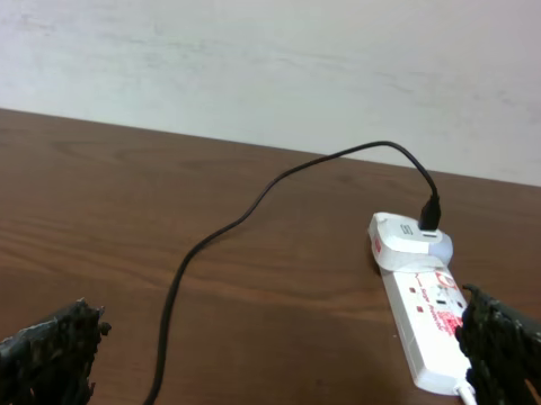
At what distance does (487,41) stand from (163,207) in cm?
50.9

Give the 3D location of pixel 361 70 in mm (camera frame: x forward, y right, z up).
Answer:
(555, 138, 202)

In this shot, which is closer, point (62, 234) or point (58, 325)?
point (58, 325)

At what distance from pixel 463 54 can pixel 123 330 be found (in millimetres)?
570

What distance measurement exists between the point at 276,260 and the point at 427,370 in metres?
0.165

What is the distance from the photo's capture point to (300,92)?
57.7 cm

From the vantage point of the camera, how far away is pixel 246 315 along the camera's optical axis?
30.5cm

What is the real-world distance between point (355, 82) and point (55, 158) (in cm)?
44.8

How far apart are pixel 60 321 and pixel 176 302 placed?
235 mm

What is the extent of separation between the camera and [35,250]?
34.2cm

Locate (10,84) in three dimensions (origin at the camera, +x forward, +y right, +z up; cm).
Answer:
(59.3, -42.6, 19.3)

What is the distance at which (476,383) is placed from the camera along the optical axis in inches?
3.54

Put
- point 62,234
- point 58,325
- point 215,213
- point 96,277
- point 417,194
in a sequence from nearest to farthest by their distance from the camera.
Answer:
point 58,325 < point 96,277 < point 62,234 < point 215,213 < point 417,194

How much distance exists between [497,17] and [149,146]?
1.759 feet

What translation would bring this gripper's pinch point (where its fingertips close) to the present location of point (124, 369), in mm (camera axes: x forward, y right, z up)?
(157, -101, -82)

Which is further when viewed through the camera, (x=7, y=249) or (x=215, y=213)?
(x=215, y=213)

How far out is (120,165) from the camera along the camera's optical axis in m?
0.496

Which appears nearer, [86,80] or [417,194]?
[417,194]

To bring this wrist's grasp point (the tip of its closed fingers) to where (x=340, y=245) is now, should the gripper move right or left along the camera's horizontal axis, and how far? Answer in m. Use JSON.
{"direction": "right", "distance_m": 0.077}

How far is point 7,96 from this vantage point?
1.980 feet

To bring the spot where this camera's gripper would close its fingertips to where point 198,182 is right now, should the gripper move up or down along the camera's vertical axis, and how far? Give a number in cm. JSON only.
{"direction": "up", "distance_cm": 6.0}

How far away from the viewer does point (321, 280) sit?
0.349 m

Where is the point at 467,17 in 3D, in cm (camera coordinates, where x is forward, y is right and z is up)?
(51.0, 27.8, 26.2)

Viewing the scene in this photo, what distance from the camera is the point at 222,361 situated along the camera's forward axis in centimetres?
26.6

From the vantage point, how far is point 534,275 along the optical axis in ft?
1.287

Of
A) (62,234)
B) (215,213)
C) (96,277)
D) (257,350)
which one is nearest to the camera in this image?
(257,350)

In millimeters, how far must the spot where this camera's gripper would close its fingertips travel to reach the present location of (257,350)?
199
